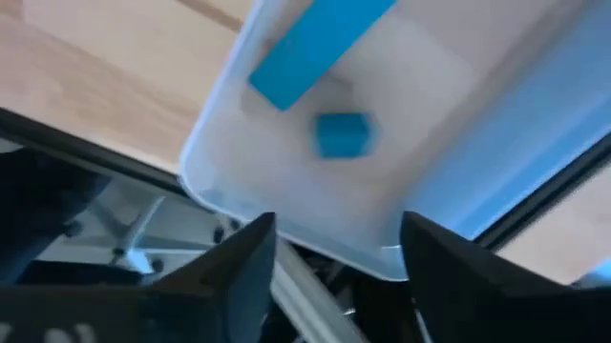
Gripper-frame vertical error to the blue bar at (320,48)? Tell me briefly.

Target offset 5.9 cm up.

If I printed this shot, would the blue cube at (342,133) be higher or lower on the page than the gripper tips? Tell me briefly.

The blue cube at (342,133) is higher in the shot.

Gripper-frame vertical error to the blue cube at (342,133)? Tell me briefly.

Target offset 1.9 cm up.

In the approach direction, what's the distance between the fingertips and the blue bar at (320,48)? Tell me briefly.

Around 4.1 cm to go.

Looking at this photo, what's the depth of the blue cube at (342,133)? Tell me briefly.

Estimated at 15.6 cm.

